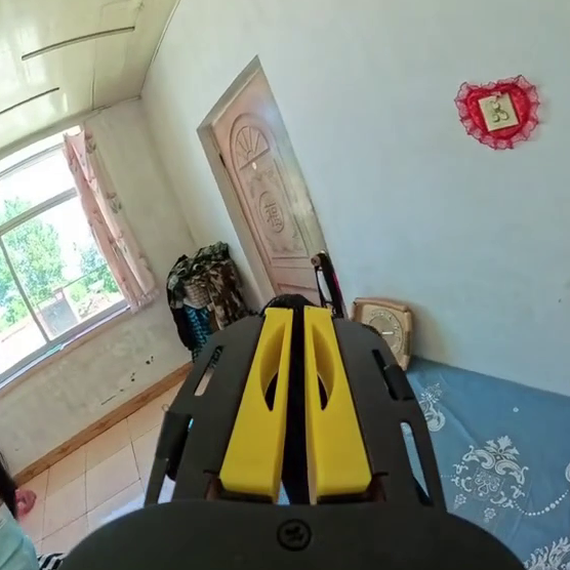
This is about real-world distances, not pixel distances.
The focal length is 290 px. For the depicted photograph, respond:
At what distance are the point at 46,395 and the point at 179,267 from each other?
2179 millimetres

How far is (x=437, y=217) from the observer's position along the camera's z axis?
3.454ft

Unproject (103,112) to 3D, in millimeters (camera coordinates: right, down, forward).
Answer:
(-2110, -2059, 2653)

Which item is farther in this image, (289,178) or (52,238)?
(52,238)

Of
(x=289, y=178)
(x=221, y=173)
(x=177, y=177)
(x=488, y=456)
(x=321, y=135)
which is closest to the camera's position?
(x=488, y=456)

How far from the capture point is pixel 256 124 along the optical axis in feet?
5.776

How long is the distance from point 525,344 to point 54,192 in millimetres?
4229

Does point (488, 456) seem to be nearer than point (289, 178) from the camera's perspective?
Yes

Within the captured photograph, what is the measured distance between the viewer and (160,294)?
3.132 meters

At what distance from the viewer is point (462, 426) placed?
92.4cm

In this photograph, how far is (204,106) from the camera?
1999mm

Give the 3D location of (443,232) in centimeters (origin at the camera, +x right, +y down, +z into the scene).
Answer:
(63.8, -22.5, 105.6)

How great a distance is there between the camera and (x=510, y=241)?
0.841 meters

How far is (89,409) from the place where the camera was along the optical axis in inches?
105.77

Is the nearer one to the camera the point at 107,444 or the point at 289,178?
the point at 289,178

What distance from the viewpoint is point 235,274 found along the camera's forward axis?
105.48 inches

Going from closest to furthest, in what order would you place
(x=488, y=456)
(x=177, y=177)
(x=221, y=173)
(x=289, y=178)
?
(x=488, y=456)
(x=289, y=178)
(x=221, y=173)
(x=177, y=177)

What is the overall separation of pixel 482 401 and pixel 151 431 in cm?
288.2

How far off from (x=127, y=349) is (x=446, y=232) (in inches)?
127.88

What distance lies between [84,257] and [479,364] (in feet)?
12.074

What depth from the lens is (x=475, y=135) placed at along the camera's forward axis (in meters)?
0.793

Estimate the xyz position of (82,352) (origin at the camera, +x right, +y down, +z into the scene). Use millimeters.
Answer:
(-2266, 693, 2686)

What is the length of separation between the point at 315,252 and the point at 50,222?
9.807 feet
